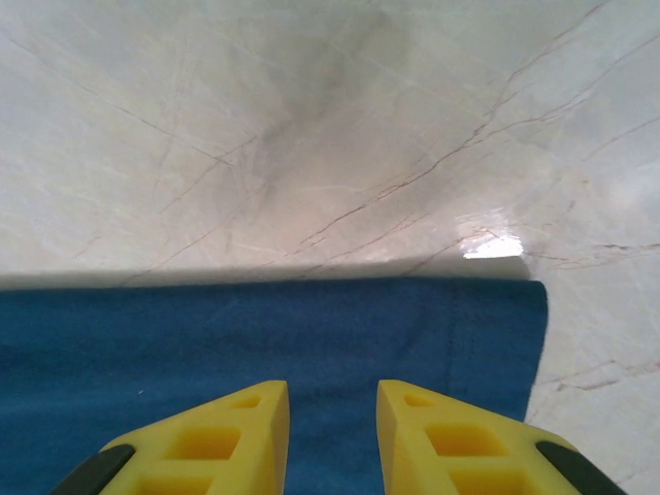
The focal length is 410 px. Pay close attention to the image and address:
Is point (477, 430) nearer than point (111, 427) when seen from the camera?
Yes

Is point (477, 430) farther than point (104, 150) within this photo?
No

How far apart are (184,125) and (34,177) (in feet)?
0.16

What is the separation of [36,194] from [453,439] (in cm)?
13.1

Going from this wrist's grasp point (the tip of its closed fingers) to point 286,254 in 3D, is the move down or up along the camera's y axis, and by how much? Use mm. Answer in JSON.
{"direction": "up", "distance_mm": 33}

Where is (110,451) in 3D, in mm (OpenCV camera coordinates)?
(-33, 31, 62)

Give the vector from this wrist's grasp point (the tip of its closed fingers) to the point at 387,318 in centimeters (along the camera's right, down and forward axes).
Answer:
(1.9, -1.3, 3.8)

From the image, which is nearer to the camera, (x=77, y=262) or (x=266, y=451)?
(x=266, y=451)

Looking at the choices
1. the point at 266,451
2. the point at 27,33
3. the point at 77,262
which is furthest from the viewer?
the point at 77,262

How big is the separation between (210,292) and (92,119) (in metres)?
0.06

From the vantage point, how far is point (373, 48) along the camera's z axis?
10.0 centimetres

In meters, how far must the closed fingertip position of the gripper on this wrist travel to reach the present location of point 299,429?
0.07

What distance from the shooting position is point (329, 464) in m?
0.16

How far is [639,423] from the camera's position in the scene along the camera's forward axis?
0.490 feet

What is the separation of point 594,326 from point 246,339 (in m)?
0.12

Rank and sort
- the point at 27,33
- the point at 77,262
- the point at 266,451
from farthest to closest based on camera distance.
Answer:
1. the point at 77,262
2. the point at 27,33
3. the point at 266,451

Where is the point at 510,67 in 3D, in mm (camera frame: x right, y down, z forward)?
(47, -45, 101)

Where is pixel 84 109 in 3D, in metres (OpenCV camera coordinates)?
(-0.066, -0.038, 0.110)

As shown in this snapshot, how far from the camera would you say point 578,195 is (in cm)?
11.4

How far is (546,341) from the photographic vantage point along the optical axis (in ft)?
0.45

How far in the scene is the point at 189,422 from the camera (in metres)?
0.07

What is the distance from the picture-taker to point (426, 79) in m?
0.10

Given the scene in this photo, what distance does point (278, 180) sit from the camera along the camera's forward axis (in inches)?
4.57

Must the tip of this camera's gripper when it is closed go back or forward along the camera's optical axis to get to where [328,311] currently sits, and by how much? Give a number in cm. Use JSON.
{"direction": "forward", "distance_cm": 3.8}

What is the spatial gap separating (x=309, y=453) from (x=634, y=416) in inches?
4.77

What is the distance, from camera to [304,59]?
10.2cm

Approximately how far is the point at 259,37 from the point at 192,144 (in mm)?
34
